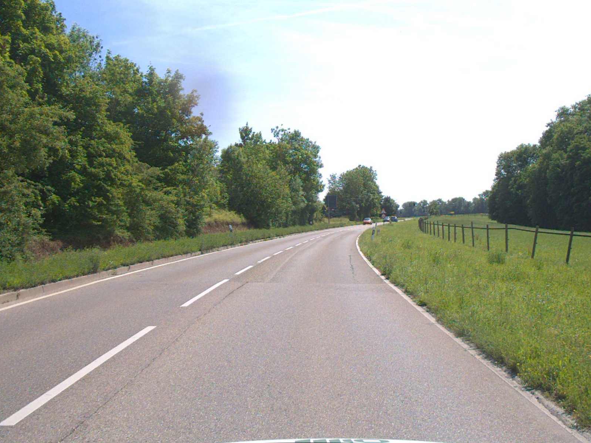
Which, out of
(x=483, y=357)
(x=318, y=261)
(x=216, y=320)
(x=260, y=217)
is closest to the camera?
(x=483, y=357)

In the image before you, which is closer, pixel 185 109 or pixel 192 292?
pixel 192 292

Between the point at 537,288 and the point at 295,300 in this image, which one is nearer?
the point at 295,300

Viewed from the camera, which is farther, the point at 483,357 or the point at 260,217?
the point at 260,217

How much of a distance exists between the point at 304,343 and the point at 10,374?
10.5 feet

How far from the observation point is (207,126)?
42.8m

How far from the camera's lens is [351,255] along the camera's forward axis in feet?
80.1

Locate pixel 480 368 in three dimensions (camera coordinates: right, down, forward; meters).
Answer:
(1.91, 1.44, 6.11)

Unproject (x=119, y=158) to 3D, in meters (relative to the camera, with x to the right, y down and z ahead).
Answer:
(-7.99, -2.71, 27.26)

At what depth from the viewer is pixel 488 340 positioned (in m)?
6.82

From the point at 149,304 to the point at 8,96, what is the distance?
9189mm

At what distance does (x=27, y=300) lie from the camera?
437 inches

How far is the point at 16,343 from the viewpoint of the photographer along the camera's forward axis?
7.31 metres

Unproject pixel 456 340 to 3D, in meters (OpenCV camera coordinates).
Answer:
(2.01, 1.42, 7.41)

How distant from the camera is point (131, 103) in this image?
40.2 meters

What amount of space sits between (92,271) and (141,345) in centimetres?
864

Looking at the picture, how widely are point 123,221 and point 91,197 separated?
4.42m

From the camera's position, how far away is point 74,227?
2558 cm

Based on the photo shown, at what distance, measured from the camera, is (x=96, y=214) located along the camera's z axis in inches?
1003

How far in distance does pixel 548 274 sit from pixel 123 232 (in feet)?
68.7

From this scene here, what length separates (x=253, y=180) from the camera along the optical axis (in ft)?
203

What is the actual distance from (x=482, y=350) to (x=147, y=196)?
29104mm

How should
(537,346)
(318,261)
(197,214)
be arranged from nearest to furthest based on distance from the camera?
(537,346)
(318,261)
(197,214)
